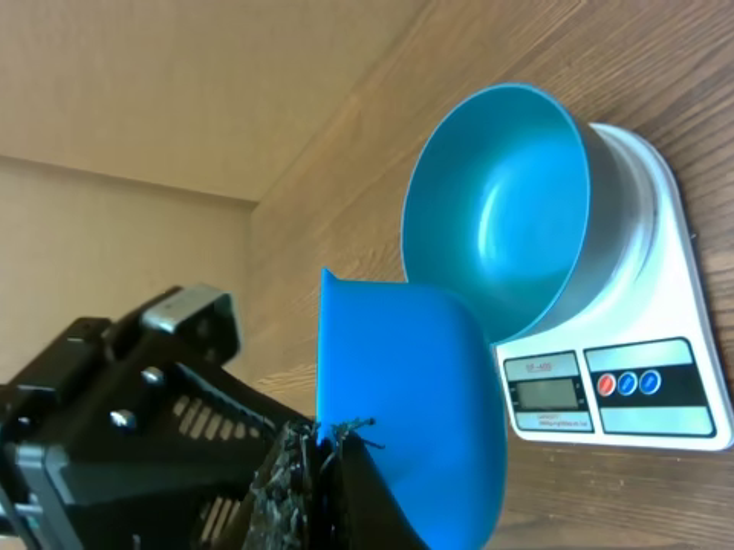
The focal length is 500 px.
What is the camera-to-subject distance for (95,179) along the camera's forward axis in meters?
0.880

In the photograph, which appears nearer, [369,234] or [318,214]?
[369,234]

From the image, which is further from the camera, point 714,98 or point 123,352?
point 714,98

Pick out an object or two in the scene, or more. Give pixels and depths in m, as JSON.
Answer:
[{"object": "white scale", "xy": [658, 381], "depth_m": 0.303}, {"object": "small blue scoop", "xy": [415, 413], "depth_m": 0.106}, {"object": "bright-blue bowl", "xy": [497, 207], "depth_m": 0.392}]

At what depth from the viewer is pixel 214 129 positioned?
2.471 ft

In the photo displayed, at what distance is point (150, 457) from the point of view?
142mm

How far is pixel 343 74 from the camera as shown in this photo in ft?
2.202

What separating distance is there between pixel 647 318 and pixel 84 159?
2.715 ft

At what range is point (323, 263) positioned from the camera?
75.1 centimetres

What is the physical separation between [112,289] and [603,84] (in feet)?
2.722

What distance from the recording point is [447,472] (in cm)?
10.6

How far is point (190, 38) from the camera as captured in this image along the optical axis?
0.583m

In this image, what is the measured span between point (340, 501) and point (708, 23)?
371mm

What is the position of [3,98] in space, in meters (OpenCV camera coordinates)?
(-0.495, -0.241, 0.636)

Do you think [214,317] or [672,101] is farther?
[672,101]

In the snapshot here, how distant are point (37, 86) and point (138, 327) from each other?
0.614 m

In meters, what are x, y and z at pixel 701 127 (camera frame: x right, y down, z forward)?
(0.202, -0.090, 0.312)

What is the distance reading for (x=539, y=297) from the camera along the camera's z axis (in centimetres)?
35.5
